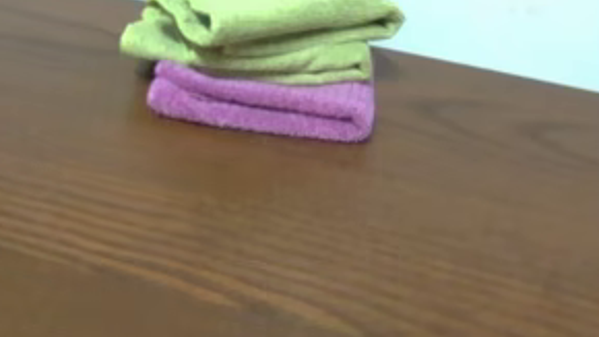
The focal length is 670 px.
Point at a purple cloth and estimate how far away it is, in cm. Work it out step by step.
Location: (325, 110)
Edges: (149, 90), (373, 114)
Apparent size = sqrt((373 - 149)^2 + (114 - 90)^2) = 225 px
Physical size: about 15.2 cm
Distance from the camera = focal length * physical size / apparent size = 670 * 15.2 / 225 = 45.3 cm
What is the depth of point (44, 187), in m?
0.39
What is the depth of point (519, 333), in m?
0.34
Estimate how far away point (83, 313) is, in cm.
31.4
